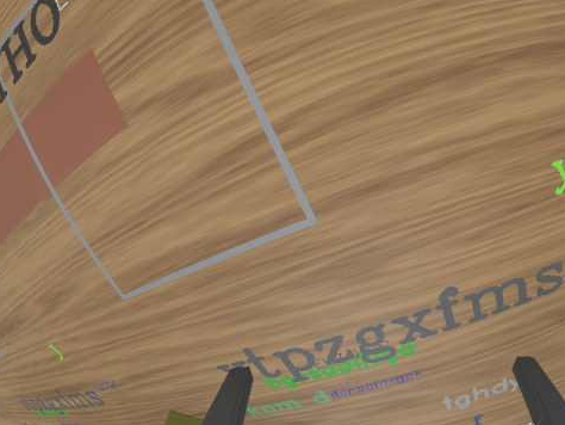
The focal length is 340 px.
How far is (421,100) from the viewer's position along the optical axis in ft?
0.217

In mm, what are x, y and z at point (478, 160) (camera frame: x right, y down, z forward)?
(44, -13, 68)

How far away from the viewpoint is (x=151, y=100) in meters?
0.076

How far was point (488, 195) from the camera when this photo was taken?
71mm

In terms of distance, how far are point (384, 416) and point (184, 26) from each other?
13.9 centimetres

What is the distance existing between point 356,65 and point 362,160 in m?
0.021

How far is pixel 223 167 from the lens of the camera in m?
0.080

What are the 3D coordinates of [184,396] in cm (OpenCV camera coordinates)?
(-4.2, 7.2, 12.2)

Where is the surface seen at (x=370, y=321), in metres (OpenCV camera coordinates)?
(0.024, 0.031, 0.091)

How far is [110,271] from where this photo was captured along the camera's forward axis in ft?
0.326

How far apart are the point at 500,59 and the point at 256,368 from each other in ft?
0.369

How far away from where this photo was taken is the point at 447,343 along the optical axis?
91 mm

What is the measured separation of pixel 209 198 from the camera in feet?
0.274

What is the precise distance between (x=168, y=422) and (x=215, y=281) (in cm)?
8.0

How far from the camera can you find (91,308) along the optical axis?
0.109 metres

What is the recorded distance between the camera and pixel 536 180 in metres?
0.067
